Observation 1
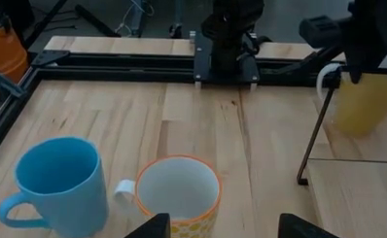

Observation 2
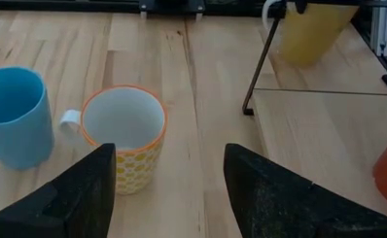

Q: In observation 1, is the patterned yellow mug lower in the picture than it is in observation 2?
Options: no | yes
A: yes
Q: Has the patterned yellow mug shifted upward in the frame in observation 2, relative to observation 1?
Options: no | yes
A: yes
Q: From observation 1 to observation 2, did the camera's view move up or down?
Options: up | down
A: down
